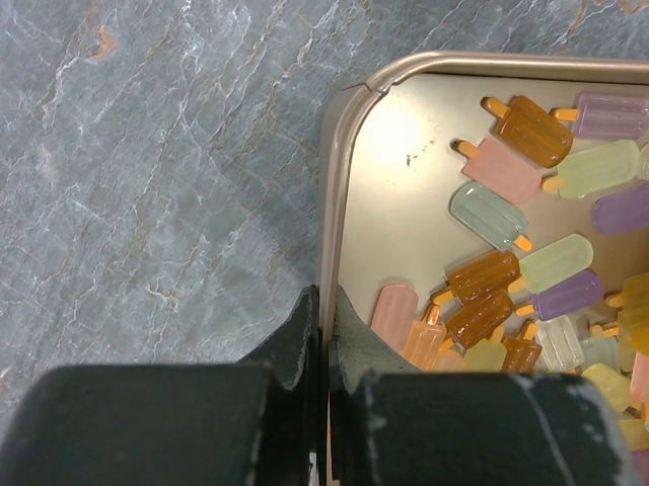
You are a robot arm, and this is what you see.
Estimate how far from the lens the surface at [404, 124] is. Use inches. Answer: 6.1 in.
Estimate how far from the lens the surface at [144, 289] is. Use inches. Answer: 9.2 in.
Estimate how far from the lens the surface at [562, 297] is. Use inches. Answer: 6.9 in.
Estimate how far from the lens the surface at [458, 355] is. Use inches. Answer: 7.1 in.
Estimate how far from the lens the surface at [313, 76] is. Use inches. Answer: 7.6 in.
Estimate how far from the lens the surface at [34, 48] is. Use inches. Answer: 8.5 in.
